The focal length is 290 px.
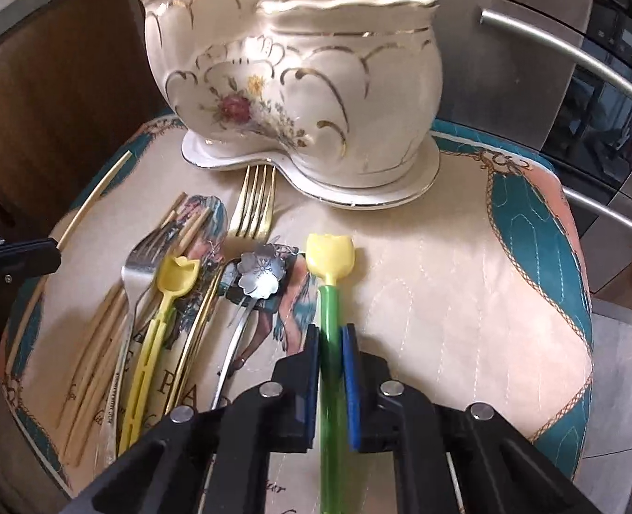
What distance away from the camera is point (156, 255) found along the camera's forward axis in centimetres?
14.8

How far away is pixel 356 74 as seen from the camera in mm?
89

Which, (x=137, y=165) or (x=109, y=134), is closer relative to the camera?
(x=137, y=165)

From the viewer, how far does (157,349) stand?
4.93 inches

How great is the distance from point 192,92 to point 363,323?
0.148 metres

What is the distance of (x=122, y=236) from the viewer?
0.178 meters

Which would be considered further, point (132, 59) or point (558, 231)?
point (132, 59)

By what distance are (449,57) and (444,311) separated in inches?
13.23

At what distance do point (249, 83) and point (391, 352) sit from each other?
0.463ft

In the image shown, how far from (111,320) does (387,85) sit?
0.628ft

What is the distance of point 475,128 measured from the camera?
0.346 meters

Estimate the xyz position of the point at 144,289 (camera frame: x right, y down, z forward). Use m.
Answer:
(-0.095, 0.017, 0.138)

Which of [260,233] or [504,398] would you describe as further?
[260,233]

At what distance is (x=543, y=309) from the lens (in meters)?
0.119

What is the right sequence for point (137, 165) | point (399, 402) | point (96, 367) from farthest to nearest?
point (137, 165) → point (96, 367) → point (399, 402)

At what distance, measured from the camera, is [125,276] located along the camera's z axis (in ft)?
0.451

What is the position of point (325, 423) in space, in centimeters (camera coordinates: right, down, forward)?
(0.3, 6.4, 9.8)

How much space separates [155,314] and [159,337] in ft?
0.062

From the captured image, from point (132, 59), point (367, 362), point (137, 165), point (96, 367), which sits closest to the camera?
point (367, 362)

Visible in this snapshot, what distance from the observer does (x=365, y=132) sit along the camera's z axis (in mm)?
110

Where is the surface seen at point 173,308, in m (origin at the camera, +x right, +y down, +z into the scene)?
(-0.077, 0.027, 0.140)

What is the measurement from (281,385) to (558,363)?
139 millimetres

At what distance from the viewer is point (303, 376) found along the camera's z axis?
87 mm
